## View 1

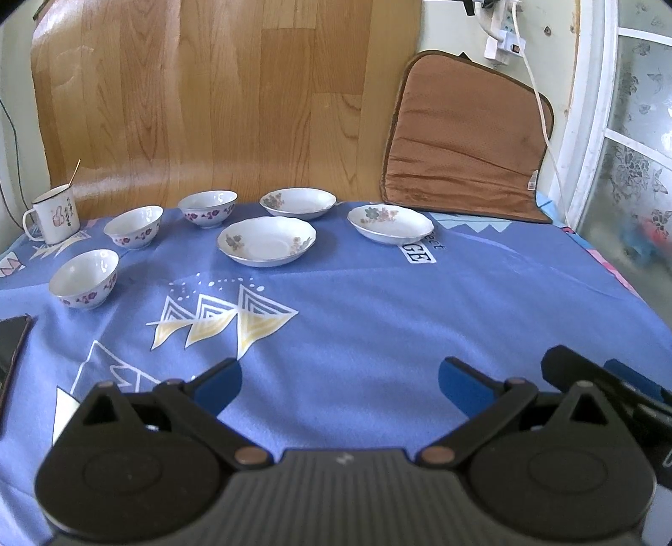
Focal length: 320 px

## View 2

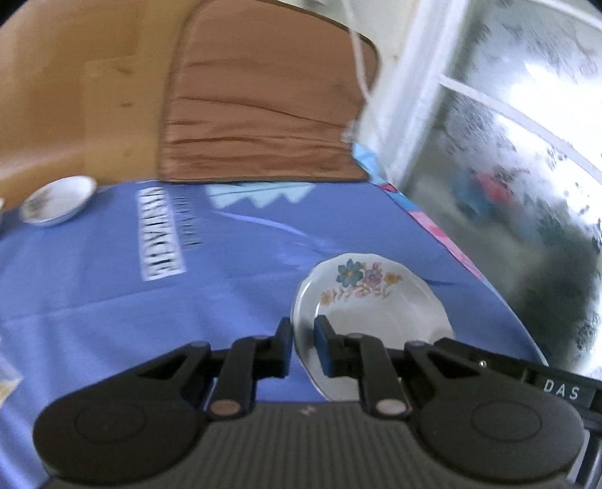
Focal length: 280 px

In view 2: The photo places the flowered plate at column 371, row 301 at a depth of 186 mm.
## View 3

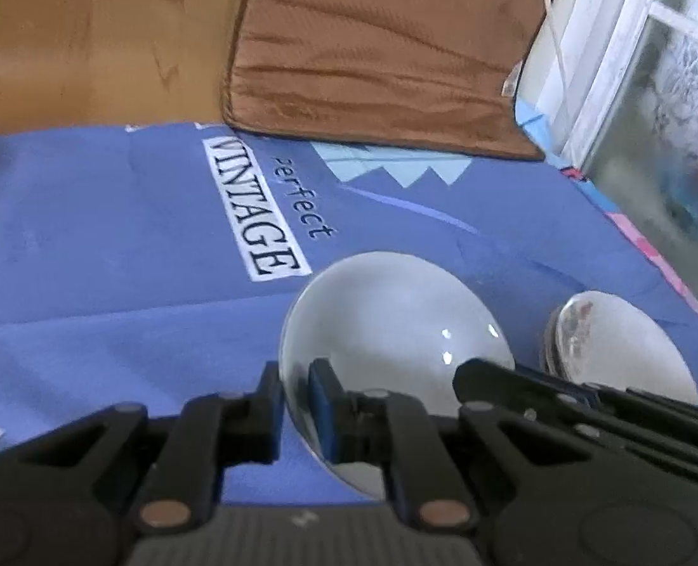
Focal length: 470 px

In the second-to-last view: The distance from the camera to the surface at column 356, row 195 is 429 mm.
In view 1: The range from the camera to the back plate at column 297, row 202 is 504 mm.
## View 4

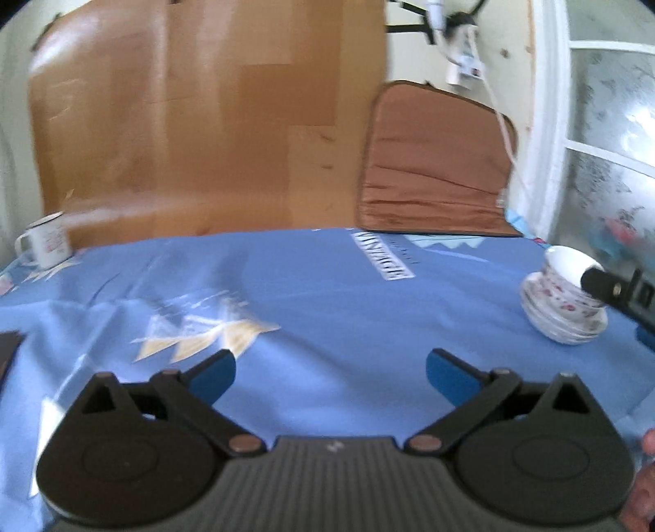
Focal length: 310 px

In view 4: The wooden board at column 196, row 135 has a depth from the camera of 473 mm.
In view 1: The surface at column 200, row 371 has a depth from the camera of 218 mm.
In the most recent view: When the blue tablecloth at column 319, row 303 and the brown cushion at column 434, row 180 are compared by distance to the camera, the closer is the blue tablecloth.
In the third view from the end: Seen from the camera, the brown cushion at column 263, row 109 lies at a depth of 416 mm.
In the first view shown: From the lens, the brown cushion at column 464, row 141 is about 537 mm away.
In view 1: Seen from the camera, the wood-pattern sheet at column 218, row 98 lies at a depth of 459 mm.
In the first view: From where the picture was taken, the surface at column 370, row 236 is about 392 mm away.
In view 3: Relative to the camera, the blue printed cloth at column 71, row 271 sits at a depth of 224 mm.
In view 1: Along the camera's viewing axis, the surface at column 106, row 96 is 399 mm out.
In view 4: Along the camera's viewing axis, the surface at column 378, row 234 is 532 mm out.
